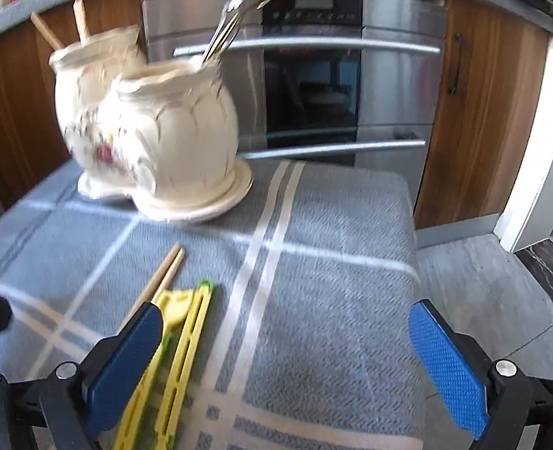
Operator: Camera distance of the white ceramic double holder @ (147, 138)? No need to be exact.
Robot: 18 centimeters
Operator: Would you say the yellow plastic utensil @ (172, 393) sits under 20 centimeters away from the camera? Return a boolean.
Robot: true
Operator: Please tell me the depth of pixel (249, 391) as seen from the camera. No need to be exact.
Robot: 14 centimeters
